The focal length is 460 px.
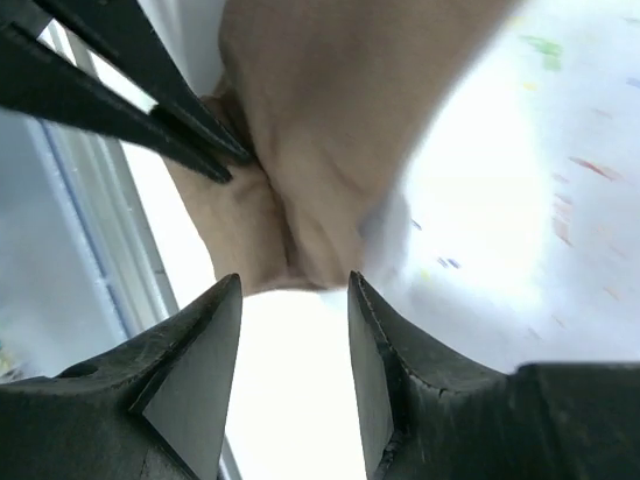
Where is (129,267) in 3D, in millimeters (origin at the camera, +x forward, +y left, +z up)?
(301, 126, -18)

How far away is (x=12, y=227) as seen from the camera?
0.419 metres

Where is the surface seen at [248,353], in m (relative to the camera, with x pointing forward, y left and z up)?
(0.253, 0.039, -0.063)

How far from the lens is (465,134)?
5.21 inches

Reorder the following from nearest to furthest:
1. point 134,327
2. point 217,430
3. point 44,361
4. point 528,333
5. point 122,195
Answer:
point 217,430, point 528,333, point 122,195, point 134,327, point 44,361

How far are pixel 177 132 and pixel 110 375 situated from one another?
0.093 m

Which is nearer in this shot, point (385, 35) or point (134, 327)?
point (385, 35)

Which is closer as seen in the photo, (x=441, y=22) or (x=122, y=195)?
(x=441, y=22)

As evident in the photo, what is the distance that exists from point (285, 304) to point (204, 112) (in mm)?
104

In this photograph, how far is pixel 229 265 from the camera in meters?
0.174

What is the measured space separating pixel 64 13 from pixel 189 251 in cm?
16.1

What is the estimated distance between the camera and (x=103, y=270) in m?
0.323

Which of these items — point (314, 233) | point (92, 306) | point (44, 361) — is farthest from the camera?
point (44, 361)

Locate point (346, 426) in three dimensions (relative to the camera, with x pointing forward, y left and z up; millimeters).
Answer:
(225, -13, -91)

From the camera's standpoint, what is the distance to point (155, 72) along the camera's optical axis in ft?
0.407

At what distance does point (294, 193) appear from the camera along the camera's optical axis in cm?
16.7

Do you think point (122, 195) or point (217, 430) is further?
point (122, 195)

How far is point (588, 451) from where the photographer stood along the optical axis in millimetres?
31

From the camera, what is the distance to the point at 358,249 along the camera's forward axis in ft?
0.537

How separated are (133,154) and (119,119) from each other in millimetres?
130

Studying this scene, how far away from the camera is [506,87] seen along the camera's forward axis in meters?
0.121

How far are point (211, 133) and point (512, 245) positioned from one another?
0.330ft

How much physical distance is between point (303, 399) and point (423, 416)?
19.6 cm
